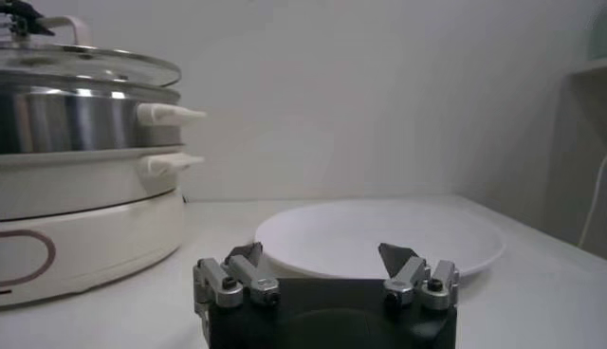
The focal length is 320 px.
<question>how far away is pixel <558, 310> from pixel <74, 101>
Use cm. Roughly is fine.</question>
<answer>47 cm</answer>
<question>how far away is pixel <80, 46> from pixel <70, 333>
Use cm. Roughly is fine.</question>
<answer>29 cm</answer>
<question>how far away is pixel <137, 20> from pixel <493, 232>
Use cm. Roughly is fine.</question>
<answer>82 cm</answer>
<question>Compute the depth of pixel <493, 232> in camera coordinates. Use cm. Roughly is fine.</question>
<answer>38 cm</answer>
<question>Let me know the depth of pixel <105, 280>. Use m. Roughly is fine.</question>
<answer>0.33 m</answer>
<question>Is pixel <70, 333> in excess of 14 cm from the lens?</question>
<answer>yes</answer>
